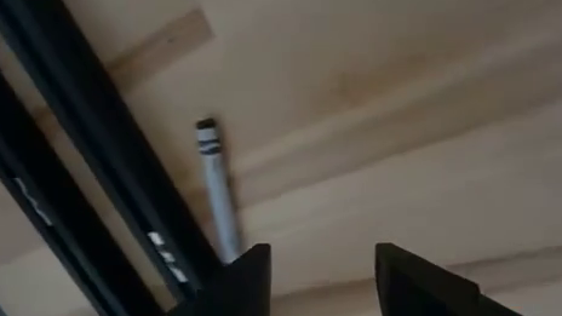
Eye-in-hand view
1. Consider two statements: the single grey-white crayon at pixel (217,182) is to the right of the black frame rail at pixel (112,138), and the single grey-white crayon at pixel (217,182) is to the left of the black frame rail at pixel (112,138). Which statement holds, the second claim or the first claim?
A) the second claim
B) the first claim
B
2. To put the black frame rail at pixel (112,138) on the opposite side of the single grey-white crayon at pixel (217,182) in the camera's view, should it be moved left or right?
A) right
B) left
A
